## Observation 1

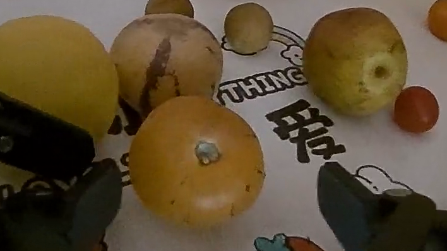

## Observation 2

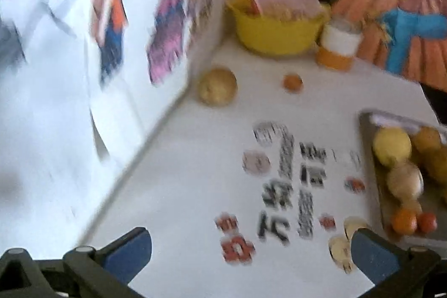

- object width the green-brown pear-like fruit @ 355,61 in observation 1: 50mm.
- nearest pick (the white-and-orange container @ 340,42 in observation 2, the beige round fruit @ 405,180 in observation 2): The beige round fruit.
